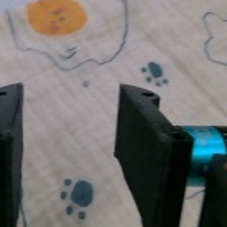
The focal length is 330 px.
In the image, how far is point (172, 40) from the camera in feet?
0.721

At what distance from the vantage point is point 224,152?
84mm

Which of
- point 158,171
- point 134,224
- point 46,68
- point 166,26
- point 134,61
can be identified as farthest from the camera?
point 166,26

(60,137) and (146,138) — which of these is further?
(60,137)

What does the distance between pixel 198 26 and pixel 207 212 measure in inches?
7.08

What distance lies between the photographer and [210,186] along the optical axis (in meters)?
0.077

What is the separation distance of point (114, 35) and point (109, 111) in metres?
0.055

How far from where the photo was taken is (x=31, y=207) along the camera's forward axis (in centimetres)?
13.5

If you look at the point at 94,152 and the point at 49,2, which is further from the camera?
the point at 49,2

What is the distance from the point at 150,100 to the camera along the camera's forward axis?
10.0 centimetres

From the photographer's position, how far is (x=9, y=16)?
0.183 m

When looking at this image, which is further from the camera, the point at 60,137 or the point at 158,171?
the point at 60,137

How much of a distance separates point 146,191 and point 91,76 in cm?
10.5

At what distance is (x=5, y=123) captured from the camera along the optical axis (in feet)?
0.246

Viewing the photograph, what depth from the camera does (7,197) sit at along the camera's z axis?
72 mm

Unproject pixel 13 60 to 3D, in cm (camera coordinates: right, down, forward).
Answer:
(-5.3, -2.8, 16.8)

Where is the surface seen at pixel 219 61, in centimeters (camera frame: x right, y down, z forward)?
(6.4, -3.2, 22.4)

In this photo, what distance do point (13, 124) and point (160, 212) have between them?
0.039 metres

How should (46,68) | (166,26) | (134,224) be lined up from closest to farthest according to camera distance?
(134,224) < (46,68) < (166,26)

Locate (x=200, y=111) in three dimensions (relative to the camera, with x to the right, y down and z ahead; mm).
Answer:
(45, -2, 196)

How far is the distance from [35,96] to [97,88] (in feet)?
0.112

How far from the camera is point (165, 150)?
0.255 feet

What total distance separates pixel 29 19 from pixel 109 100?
6.7 centimetres
